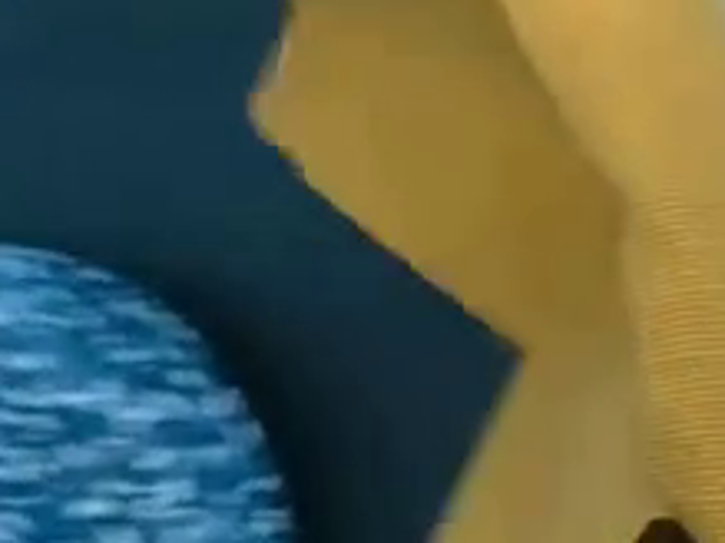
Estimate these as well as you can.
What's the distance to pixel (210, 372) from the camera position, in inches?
11.8
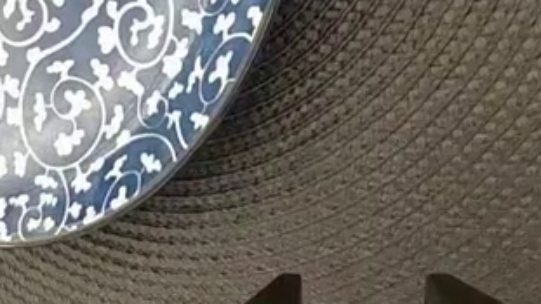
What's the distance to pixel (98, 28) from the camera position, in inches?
6.9
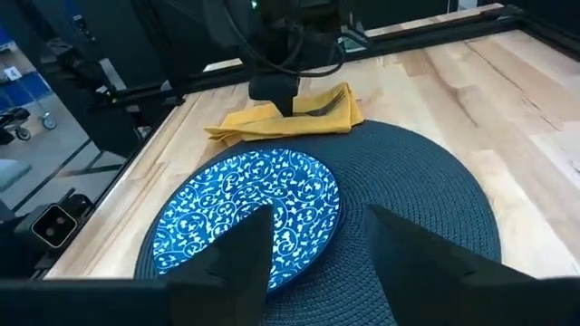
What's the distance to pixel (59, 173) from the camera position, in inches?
88.0
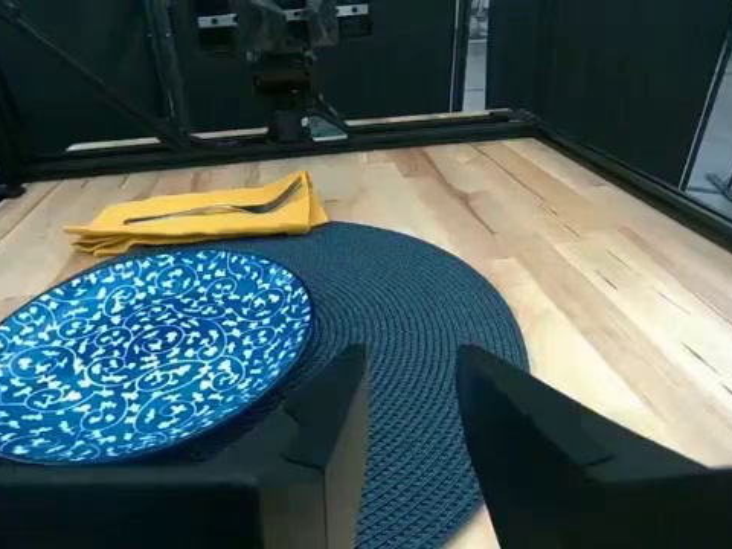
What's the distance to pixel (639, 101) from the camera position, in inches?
63.0
